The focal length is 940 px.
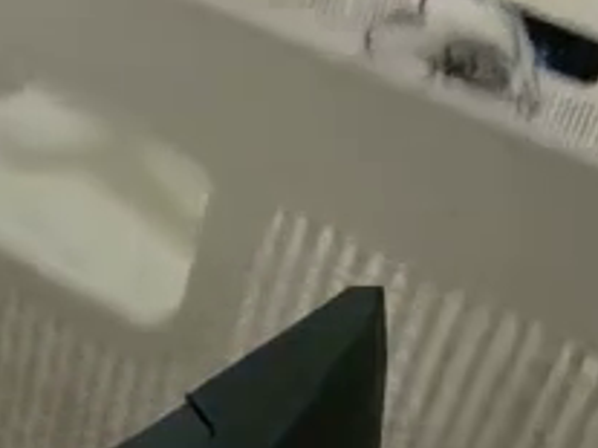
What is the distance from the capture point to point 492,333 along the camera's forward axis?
125mm

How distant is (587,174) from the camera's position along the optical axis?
0.112 metres

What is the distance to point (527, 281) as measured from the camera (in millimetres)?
120

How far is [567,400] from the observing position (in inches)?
4.88

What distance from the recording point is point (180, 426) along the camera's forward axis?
74 mm

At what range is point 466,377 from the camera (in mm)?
129

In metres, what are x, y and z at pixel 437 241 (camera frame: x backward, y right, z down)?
(-0.123, 0.019, 0.002)

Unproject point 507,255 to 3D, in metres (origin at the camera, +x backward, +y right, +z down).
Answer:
(-0.120, 0.027, 0.004)

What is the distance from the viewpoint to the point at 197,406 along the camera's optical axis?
7.8 centimetres

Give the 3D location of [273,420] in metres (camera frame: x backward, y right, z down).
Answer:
(-0.074, -0.002, 0.015)

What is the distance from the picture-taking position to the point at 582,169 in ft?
0.366

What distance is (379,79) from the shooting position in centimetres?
11.8
